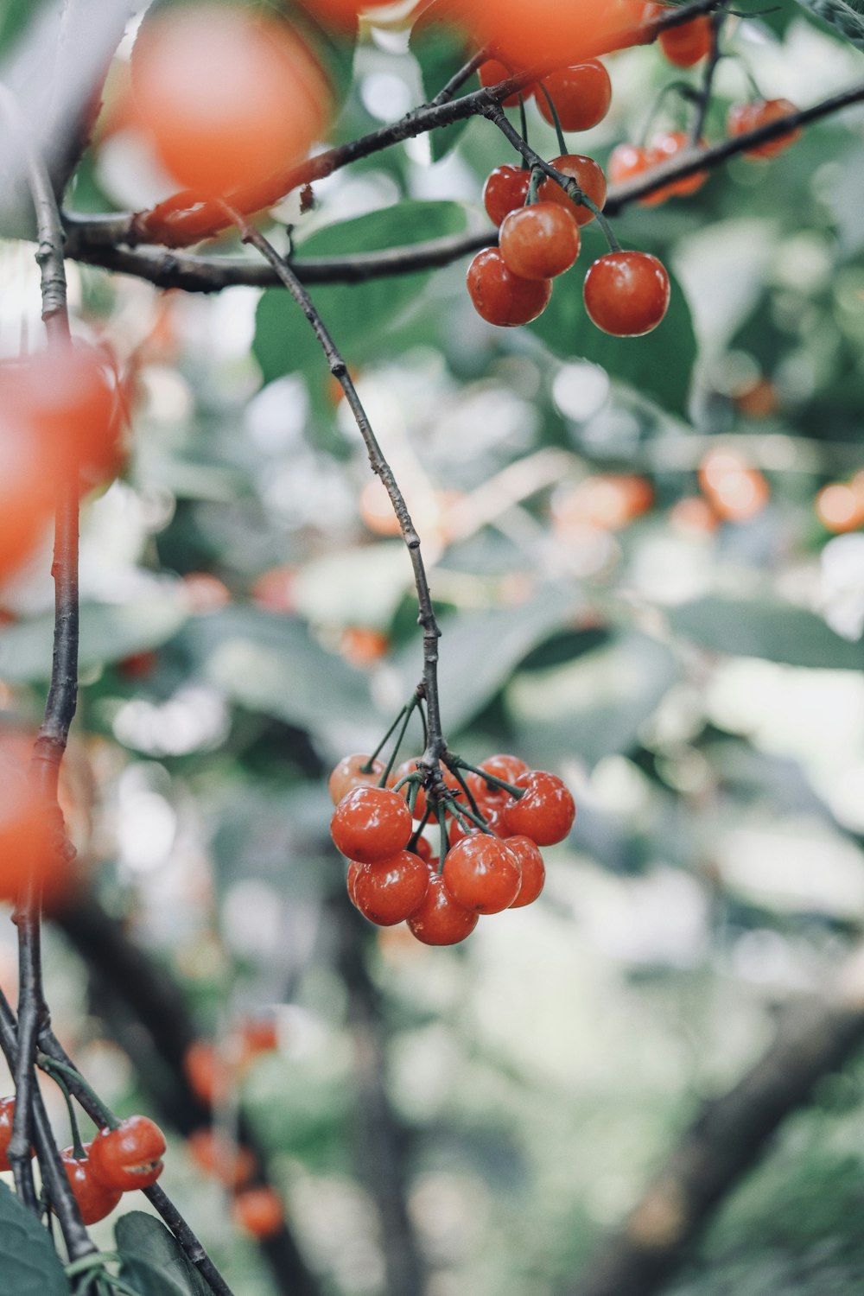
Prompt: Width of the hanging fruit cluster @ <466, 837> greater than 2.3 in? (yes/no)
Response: No.

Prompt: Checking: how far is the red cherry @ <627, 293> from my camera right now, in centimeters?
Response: 25.8 cm from the camera.

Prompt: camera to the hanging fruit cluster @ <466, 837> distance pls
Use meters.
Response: It's roughly 0.241 m from the lens.

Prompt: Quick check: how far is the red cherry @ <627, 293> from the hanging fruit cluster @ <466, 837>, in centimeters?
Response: 9.0 cm or so.

